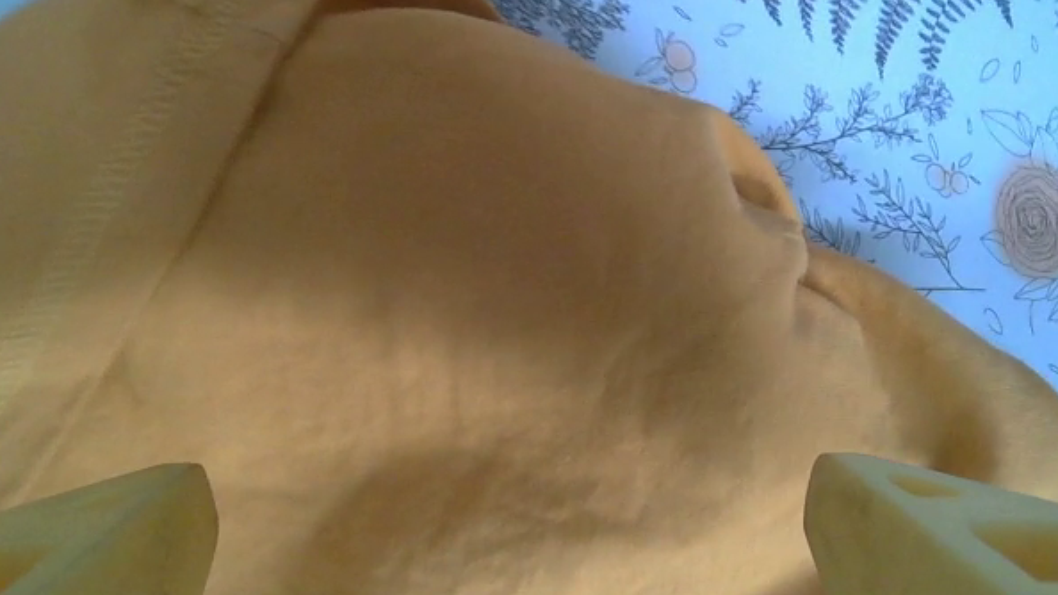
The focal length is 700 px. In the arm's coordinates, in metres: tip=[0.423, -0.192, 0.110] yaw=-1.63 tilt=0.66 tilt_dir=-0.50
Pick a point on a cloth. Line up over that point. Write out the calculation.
Cloth: pixel (499, 342)
Where the gripper would land: (441, 444)
Error right in the image: about 0.010 m
Error up in the image: about 0.020 m
Image right, in the arm's axes = (cos(yaw), sin(yaw)) = (cos(-1.63), sin(-1.63)) = (-0.059, -0.998)
Image up, in the arm's axes = (-sin(yaw), cos(yaw)) = (0.998, -0.059)
Move = error right * image right + error up * image up = 0.010 * (-0.059, -0.998) + 0.020 * (0.998, -0.059) = (0.019, -0.011) m
Goal = tip + move = (0.423, -0.192) + (0.019, -0.011) = (0.442, -0.203) m
Distance to move = sqrt(0.019^2 + (-0.011)^2) = 0.022 m
Already lined up (within 0.02 m)? 0.022 >= 0.02, so no
